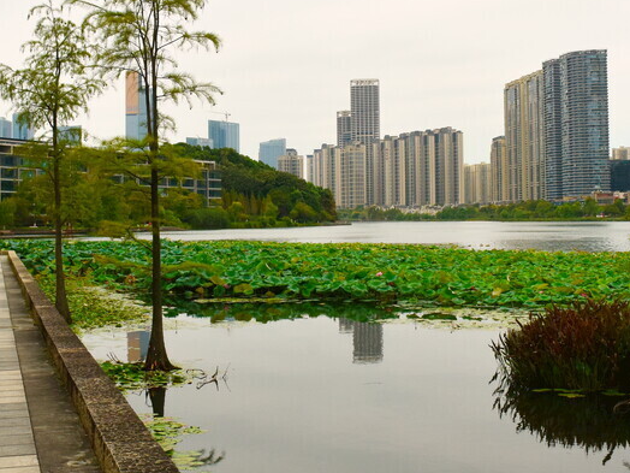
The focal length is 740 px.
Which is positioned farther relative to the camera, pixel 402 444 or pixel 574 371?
pixel 574 371

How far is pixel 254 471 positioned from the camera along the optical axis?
217 inches

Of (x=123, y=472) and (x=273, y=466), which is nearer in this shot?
(x=123, y=472)

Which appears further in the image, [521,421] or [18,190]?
[18,190]

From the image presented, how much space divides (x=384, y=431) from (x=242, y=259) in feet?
61.6

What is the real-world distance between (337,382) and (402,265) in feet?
43.3

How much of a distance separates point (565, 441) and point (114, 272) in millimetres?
18741

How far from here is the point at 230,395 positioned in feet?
26.2

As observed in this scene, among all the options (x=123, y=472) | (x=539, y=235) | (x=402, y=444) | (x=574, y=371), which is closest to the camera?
(x=123, y=472)

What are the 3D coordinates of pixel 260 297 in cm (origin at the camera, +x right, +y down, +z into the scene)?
(-127, 141, 1698)

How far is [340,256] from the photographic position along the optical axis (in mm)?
26309

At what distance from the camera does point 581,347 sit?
26.4 ft

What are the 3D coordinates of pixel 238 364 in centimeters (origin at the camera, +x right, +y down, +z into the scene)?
(-100, 167, 966)

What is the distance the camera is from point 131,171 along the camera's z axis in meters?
8.28

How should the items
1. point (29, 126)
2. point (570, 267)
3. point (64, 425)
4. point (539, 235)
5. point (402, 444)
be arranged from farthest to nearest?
point (539, 235) → point (570, 267) → point (29, 126) → point (402, 444) → point (64, 425)

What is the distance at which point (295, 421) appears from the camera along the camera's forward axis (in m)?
6.95

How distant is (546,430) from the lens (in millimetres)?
6775

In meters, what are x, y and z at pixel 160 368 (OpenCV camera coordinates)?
(-1.85, 1.58, 8.81)

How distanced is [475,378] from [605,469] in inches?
123

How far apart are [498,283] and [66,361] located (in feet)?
34.5

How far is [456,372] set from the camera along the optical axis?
9.13 m

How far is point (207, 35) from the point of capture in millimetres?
8080

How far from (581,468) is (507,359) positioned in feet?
9.93
